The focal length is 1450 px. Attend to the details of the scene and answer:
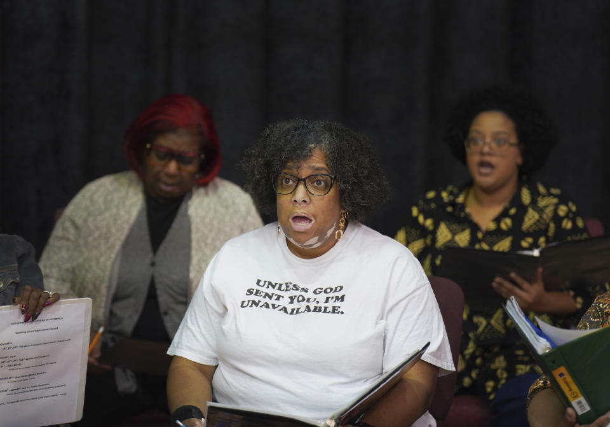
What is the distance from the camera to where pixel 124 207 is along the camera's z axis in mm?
5902

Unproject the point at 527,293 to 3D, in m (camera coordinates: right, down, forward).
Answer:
(0.80, 0.29, 5.22)

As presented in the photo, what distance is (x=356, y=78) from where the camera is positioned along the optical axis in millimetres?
7227

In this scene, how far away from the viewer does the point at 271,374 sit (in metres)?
3.74

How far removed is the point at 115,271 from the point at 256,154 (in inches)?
61.4

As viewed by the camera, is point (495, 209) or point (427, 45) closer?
point (495, 209)

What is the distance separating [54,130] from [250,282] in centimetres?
311

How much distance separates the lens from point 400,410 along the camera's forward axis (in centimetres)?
354

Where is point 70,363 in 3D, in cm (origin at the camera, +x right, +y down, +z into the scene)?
(-61, 39, 375)

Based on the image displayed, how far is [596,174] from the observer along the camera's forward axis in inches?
281

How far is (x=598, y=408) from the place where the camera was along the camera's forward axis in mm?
3359

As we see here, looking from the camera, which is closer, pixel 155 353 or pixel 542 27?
pixel 155 353

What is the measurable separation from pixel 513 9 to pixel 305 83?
3.64 feet

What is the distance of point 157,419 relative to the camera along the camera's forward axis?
507 cm

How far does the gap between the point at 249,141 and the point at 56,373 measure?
11.5 ft

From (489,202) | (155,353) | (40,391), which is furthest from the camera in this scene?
(489,202)

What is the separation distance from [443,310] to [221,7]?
3.16m

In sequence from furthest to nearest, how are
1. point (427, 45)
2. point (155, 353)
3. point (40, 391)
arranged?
1. point (427, 45)
2. point (155, 353)
3. point (40, 391)

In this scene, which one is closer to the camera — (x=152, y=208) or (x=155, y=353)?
(x=155, y=353)

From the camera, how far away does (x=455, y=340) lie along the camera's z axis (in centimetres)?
421

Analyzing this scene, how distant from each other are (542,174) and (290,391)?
12.8 ft

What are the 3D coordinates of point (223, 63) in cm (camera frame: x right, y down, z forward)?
(-39, -72, 705)

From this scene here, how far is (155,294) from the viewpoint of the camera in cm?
570
